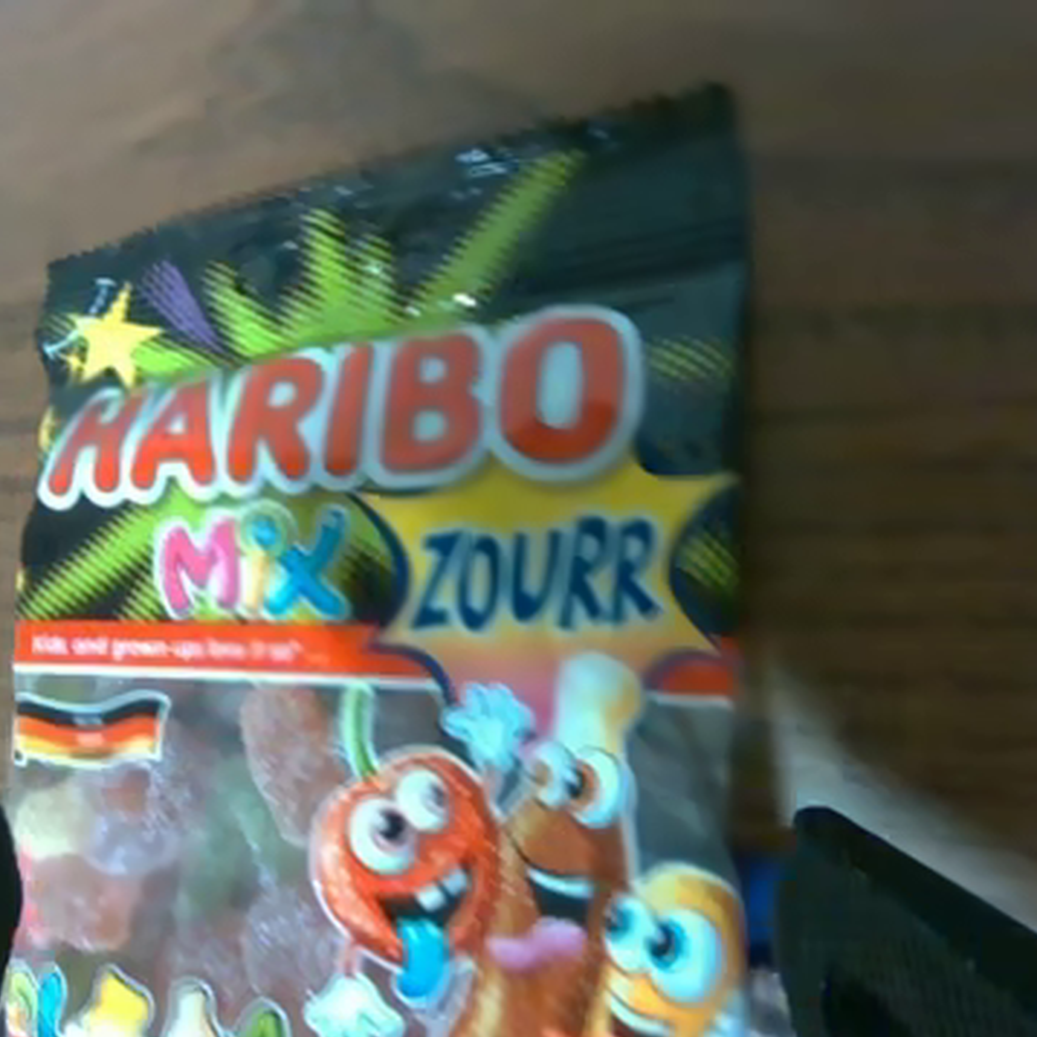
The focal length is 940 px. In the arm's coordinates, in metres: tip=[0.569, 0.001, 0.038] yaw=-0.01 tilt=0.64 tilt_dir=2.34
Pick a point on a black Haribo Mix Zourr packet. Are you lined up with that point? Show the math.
Black Haribo Mix Zourr packet: at (380, 580)
Going straight down, the gripper lands at: (462, 795)
Gap right in the image ≈ -0.013 m
Gap up in the image ≈ 0.025 m
Image right, in the arm's axes = (cos(yaw), sin(yaw)) = (cos(-0.01), sin(-0.01)) = (1.000, -0.010)
Image up, in the arm's axes = (-sin(yaw), cos(yaw)) = (0.010, 1.000)
Move = gap right · image right + gap up · image up = -0.013 · (1.000, -0.010) + 0.025 · (0.010, 1.000) = (-0.013, 0.025) m
Goal = tip + move = (0.569, 0.001) + (-0.013, 0.025) = (0.556, 0.026) m
Distance to move = √((-0.013)² + 0.025²) = 0.028 m
Lined up (within 0.02 m)? 0.028 ≥ 0.02, so no
